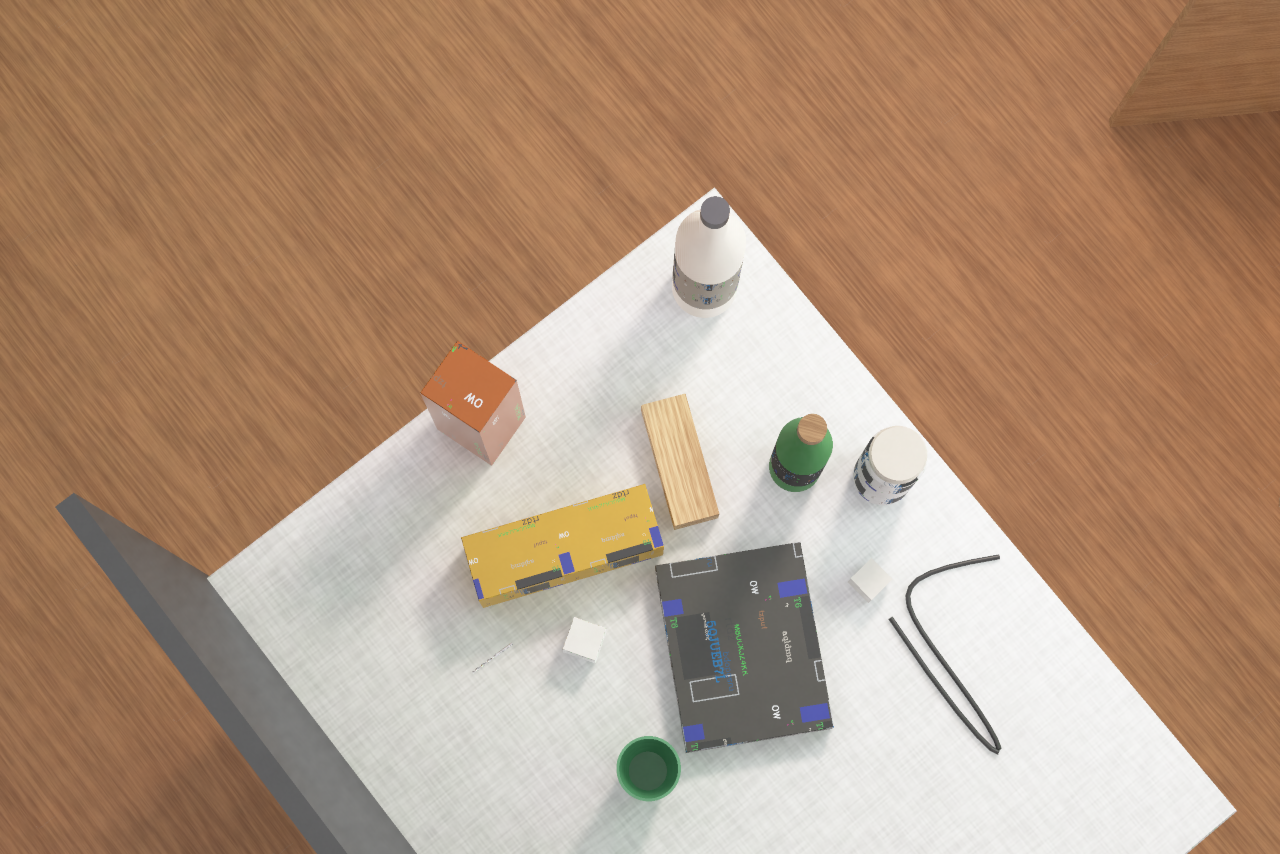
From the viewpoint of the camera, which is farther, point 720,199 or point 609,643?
point 609,643

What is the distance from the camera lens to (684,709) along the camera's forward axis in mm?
2303

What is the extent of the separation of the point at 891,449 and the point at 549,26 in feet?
4.83

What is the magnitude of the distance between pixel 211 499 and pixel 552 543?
3.860 ft

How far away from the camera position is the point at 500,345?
11.046 feet

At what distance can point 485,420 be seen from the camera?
2.19 meters

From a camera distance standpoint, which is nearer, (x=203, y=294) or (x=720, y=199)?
(x=720, y=199)

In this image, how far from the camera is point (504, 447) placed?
2386mm

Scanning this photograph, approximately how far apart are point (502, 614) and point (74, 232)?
1.40 metres

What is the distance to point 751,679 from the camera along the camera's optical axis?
7.579 ft

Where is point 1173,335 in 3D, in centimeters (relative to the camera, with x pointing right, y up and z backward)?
(86.1, 14.8, -337.7)

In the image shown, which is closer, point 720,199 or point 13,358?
point 720,199

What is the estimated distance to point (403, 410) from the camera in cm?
334.5

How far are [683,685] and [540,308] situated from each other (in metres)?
1.19

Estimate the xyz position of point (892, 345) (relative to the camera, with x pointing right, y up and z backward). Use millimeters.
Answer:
(407, 131, -3371)

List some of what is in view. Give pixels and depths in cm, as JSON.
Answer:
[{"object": "jar", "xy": [890, 465], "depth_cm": 223.6}]

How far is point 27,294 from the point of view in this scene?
3.38m

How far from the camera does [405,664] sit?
2.34 metres
